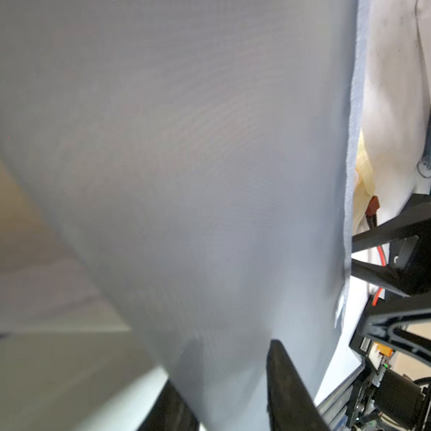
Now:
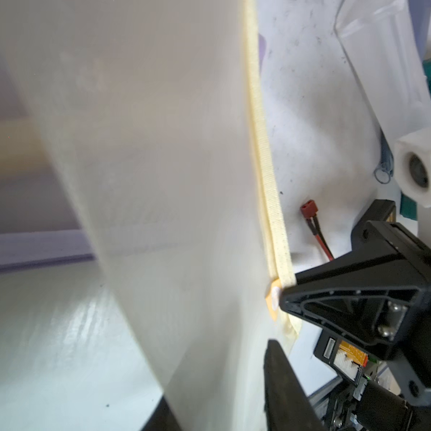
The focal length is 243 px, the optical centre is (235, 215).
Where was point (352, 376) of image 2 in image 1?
[377, 365]
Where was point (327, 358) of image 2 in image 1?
[364, 351]
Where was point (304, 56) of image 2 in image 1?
[388, 38]
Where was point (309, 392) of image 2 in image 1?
[340, 382]
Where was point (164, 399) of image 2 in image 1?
on the gripper
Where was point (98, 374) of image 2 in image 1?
hidden
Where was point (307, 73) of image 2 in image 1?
[387, 57]
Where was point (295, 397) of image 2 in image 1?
on the gripper
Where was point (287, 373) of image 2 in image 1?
on the gripper
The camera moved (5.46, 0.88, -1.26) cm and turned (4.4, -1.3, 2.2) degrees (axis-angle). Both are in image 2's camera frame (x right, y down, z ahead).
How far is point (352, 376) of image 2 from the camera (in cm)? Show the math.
Match in image 1: (377, 365)
Lens distortion: small, but non-square pixels can throw off triangulation
Estimated depth ≈ 33.5 cm
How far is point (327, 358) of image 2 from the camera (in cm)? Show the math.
Match in image 1: (364, 351)
Lens distortion: small, but non-square pixels can throw off triangulation
Estimated depth ≈ 27.2 cm
